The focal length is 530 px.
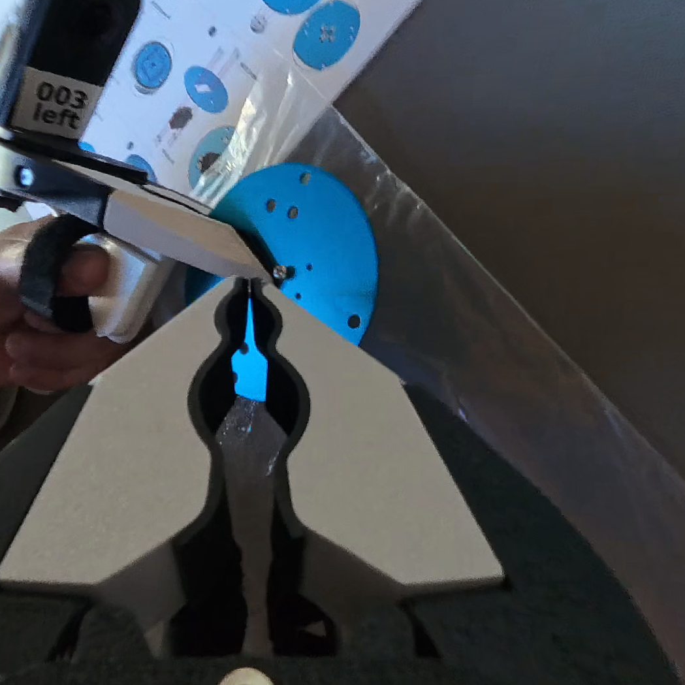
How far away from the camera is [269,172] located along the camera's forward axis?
0.581 feet

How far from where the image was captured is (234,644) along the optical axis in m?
0.223

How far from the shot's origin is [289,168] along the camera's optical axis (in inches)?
6.80

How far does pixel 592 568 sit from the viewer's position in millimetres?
72

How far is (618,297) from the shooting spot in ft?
0.624

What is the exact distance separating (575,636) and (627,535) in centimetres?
13.2

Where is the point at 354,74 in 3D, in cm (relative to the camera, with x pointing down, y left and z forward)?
(-12.4, -0.4, 24.6)

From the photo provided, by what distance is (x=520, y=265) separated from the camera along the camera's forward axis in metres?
0.204

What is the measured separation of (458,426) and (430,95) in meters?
0.182

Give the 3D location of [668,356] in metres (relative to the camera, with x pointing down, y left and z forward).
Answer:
(0.004, -0.098, 0.182)

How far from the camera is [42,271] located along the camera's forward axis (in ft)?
0.585

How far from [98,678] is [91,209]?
0.539 feet

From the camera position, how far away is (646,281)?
188 mm

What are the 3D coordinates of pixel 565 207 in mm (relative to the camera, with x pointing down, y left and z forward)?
(-48, -76, 201)

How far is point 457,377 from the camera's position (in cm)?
20.6
